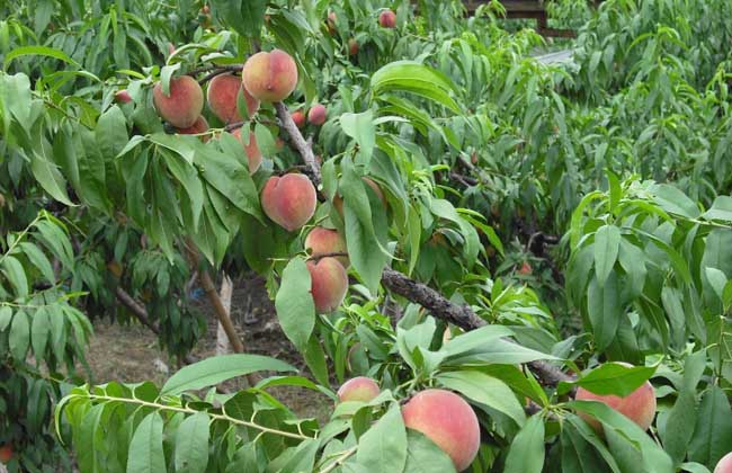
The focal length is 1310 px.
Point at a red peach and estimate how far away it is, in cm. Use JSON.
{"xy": [289, 201], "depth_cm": 147.4}
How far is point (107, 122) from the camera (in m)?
1.48
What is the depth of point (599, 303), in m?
1.37
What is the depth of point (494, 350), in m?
1.22
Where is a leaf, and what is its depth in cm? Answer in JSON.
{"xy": [221, 372], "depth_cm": 128.0}
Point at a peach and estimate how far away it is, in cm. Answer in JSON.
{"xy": [625, 404], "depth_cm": 122.8}
